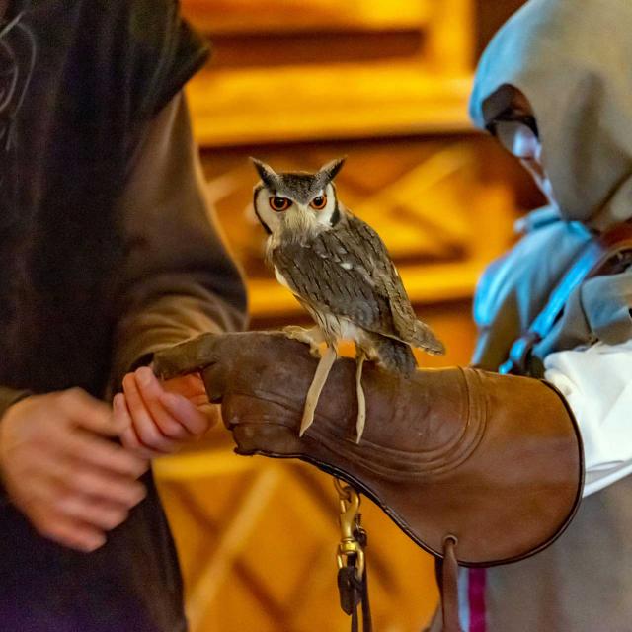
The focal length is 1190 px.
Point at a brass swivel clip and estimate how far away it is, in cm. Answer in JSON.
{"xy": [350, 528], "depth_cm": 96.3}
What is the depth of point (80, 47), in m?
1.077
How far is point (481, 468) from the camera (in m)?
0.980
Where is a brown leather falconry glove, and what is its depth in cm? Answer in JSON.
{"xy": [409, 441], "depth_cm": 95.3}
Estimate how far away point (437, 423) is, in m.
0.959
